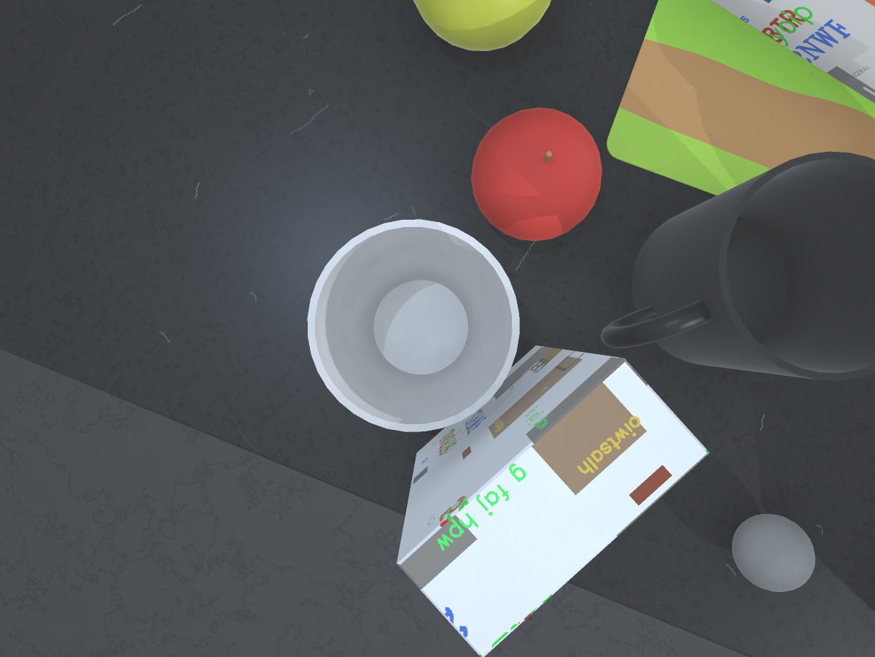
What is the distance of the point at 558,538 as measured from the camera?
7.45 inches

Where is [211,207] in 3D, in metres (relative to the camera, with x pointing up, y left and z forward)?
(0.069, 0.130, 0.365)

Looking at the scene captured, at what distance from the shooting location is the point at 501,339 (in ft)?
0.894

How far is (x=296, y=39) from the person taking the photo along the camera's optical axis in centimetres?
36.6

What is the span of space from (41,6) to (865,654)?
60.0cm

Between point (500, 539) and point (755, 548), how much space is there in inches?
8.32

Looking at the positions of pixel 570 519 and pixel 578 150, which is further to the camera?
pixel 578 150

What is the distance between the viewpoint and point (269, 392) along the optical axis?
1.196ft

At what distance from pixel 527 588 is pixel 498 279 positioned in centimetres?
11.9

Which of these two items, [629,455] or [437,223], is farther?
[437,223]

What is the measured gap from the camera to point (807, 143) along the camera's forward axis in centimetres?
36.4

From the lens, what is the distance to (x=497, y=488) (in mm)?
189

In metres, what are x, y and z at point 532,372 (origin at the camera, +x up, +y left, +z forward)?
(-0.020, -0.044, 0.293)

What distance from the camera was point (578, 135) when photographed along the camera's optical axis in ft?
1.013

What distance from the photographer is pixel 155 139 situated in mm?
365

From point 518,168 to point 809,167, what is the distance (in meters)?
0.123

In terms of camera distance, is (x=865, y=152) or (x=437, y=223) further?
(x=865, y=152)

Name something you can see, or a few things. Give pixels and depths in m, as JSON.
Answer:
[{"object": "ball", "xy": [773, 552], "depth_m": 0.326}, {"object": "box", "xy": [537, 487], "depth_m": 0.189}]
